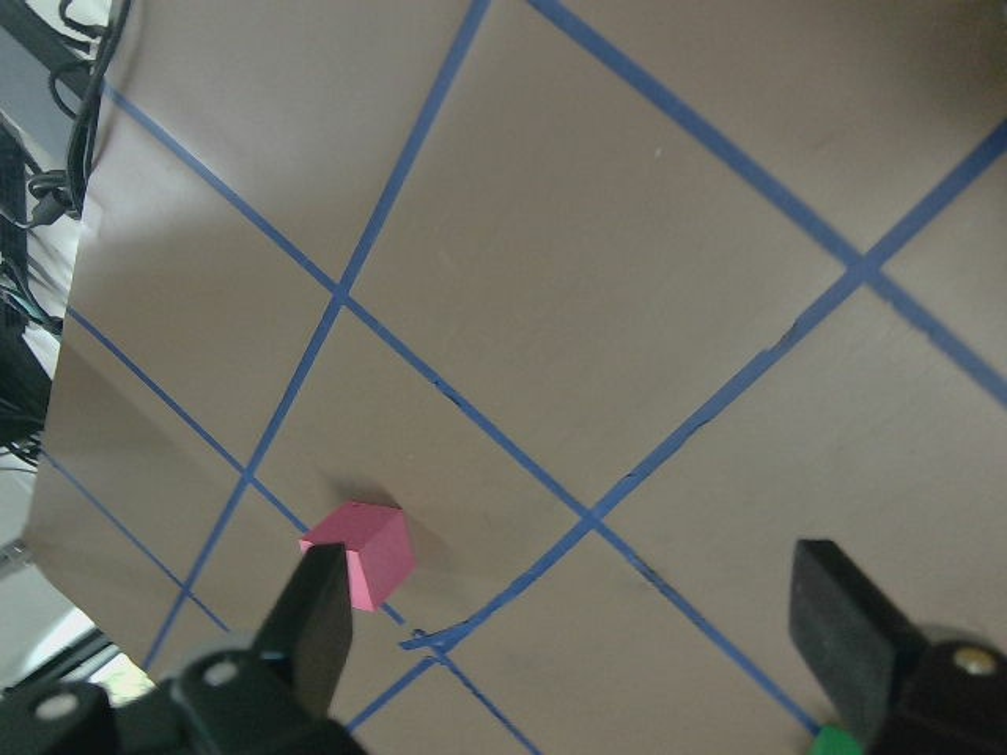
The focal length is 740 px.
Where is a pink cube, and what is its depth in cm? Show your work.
Location: (372, 530)
Endpoints: (334, 512), (399, 582)
Apparent span = √((399 - 334)² + (582 - 512)²) = 96 px
Actual span ≈ 7.5 cm
Distance = focal length × actual span / apparent span = 740 × 7.5 / 96 = 57.8 cm
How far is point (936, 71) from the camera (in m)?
0.31
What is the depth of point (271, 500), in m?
0.64
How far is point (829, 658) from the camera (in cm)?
12.5
